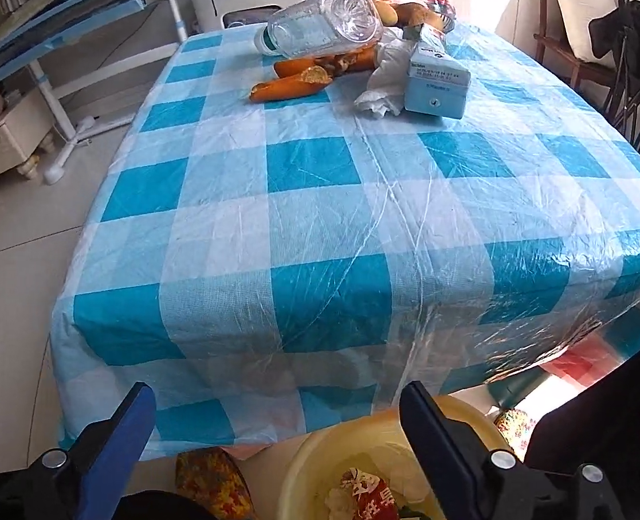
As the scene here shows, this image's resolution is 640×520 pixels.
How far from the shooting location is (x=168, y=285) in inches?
6.30

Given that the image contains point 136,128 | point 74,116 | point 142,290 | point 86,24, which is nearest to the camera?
point 142,290

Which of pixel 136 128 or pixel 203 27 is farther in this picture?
pixel 203 27

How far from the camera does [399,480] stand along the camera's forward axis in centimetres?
41.4

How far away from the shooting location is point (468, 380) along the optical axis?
23.8 centimetres

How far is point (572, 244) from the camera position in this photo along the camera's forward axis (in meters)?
0.167

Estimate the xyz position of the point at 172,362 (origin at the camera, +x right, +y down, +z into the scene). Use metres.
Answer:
(-0.081, 0.056, 0.177)

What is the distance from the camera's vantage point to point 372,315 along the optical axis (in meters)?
0.162

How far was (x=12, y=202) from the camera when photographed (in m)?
0.975

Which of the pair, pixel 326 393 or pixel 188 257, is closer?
pixel 188 257

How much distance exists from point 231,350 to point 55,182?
4.204ft

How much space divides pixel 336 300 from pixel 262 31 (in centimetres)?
32.3

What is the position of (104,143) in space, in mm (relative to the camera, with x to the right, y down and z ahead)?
(-802, -471, 1117)

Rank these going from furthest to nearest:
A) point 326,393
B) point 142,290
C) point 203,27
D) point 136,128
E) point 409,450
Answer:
1. point 203,27
2. point 409,450
3. point 136,128
4. point 326,393
5. point 142,290

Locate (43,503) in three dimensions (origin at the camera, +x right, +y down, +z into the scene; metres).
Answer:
(-0.054, 0.048, 0.041)

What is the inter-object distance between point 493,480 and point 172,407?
0.711 ft

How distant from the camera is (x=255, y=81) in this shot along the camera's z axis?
0.312 m

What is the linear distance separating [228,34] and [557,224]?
1.578ft

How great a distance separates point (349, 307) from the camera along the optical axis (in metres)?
0.159

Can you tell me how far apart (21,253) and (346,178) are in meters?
1.093

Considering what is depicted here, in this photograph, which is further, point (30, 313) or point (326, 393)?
point (30, 313)

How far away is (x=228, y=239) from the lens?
17.7 cm

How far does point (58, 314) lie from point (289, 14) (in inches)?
11.49
